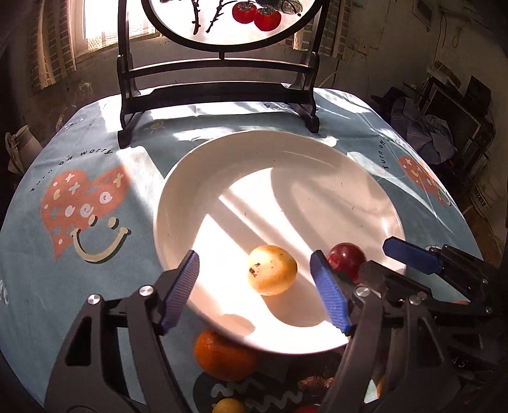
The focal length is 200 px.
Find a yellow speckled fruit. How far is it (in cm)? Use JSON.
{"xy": [272, 269], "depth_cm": 12.8}
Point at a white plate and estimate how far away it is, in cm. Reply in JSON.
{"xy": [222, 178], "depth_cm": 22.0}
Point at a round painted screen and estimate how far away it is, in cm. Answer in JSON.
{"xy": [219, 89], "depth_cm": 31.1}
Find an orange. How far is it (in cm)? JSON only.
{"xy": [222, 356], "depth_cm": 9.0}
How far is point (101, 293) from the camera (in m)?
0.12
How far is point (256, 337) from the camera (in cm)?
10.2
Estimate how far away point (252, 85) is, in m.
0.32
